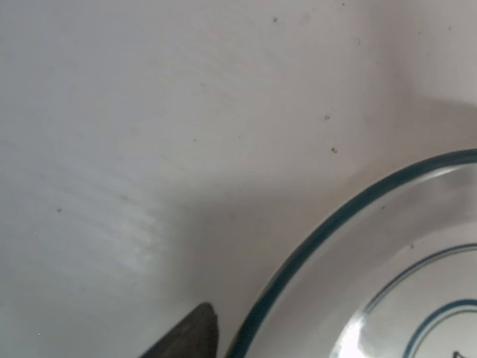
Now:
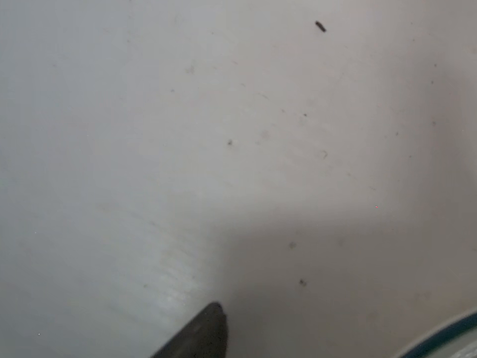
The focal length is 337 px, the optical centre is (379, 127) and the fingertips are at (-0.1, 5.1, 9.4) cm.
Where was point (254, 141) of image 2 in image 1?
[297, 22]
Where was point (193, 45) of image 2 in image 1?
out of view
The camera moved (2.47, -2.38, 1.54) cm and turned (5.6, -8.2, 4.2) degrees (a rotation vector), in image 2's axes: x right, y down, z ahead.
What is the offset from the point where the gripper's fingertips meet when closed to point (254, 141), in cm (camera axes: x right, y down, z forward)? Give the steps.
Same point in image 1: (297, 22)
Lens distortion: small
With the camera's turn undone = (297, 22) rotated by (-5.6, 8.2, -4.2) degrees = (342, 64)
Shift in x = 342 - 254 = 88 px
Pixels from centre = 342 - 379 = -37 px
Depth = (focal length × move right - pixels from centre × move ahead) / shift = (337 × 2.47 - (-37) × 1.54) / 88 = (832.39 - (-56.98)) / 88 = 889.37 / 88 = 10.1 cm
Right of the camera = (x - centre x) × depth / focal length = (254 - 379) × 10.1 / 337 = -3.7 cm
Down from the camera = (y - centre y) × depth / focal length = (141 - 127) × 10.1 / 337 = 0.4 cm
Offset = (right, down, depth) - fingertips = (-3.7, 0.4, 10.1) - (-0.1, 5.1, 9.4) = (-3.6, -4.7, 0.7) cm
Would the fingertips close on that exact spot? no
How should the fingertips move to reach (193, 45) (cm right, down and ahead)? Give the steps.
Same point in image 1: out of view, so can't triangulate
Depth ≈ 10.0 cm
Right of the camera = (x - centre x) × depth / focal length = (193 - 379) × 10.0 / 337 = -5.5 cm
Down from the camera = (y - centre y) × depth / focal length = (45 - 127) × 10.0 / 337 = -2.4 cm
Offset = (right, down, depth) - fingertips = (-5.5, -2.4, 10.0) - (-0.1, 5.1, 9.4) = (-5.4, -7.5, 0.6) cm
Would the fingertips close on that exact spot? no
